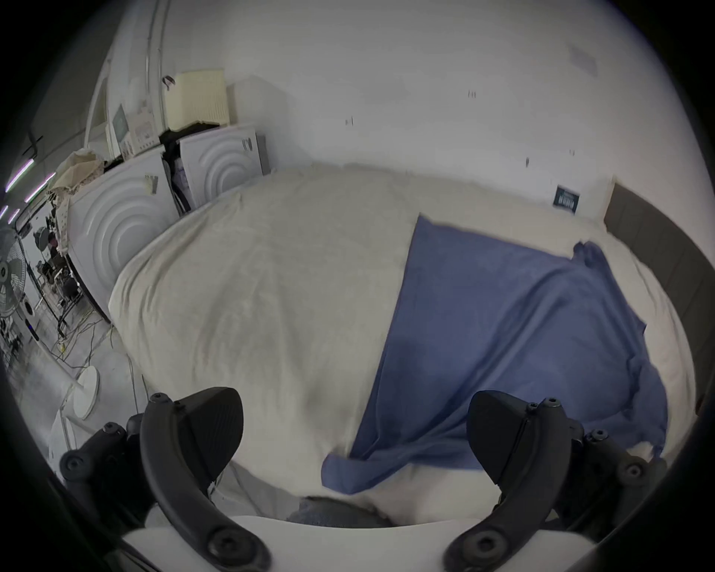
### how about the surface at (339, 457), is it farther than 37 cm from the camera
no

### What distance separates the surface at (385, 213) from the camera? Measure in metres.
0.484 m

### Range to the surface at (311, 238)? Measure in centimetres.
40.9 cm

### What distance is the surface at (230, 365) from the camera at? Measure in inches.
8.5 in

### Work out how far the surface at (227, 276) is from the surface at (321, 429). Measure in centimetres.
30.4 cm

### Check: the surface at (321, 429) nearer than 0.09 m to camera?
no

